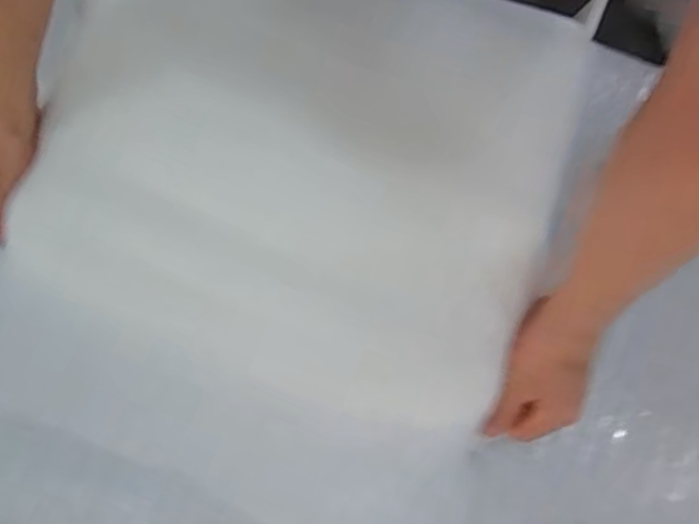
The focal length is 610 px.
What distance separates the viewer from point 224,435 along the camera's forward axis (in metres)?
0.547

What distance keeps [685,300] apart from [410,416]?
0.313 metres

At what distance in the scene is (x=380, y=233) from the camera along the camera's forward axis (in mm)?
558

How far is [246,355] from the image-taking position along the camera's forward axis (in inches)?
21.58

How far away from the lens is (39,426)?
1.718 feet

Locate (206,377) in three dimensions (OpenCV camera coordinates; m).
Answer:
(-0.130, 0.101, 0.543)

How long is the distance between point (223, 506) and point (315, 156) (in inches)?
12.65

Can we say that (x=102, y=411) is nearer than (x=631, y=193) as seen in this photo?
No

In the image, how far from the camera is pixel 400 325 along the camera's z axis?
1.811ft

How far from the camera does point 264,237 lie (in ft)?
1.814

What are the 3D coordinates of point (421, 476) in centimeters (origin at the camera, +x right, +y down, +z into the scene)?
(5.6, 17.9, 55.5)

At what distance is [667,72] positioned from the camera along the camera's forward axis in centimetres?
38.4

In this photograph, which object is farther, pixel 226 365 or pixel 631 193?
pixel 226 365

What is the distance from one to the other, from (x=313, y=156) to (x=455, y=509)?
334 mm

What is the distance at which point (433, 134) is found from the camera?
558 millimetres

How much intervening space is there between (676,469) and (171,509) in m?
0.469

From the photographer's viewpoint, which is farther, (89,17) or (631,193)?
(89,17)

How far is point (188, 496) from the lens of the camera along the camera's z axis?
0.546 metres

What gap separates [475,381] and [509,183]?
172 mm

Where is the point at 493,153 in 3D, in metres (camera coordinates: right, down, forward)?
(0.123, -0.099, 0.560)

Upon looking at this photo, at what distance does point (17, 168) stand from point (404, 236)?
13.67 inches
